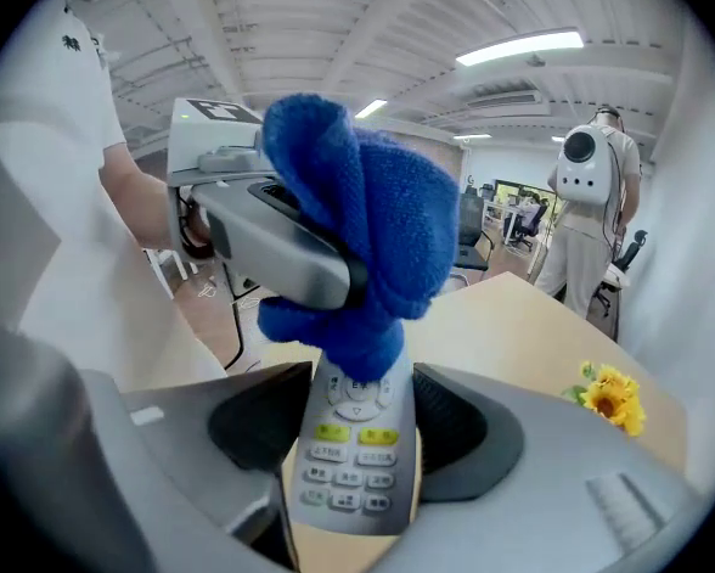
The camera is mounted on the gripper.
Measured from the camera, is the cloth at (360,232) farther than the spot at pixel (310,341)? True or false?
False

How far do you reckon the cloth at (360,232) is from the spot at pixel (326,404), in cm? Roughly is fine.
~7 centimeters

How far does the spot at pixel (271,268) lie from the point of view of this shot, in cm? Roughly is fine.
The camera is 8 centimeters from the spot at pixel (271,268).

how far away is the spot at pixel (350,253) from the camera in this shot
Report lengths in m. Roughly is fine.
Approximately 0.07 meters.

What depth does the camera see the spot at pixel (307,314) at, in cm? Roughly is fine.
It's about 9 centimeters away.

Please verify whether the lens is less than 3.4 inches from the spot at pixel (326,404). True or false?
True

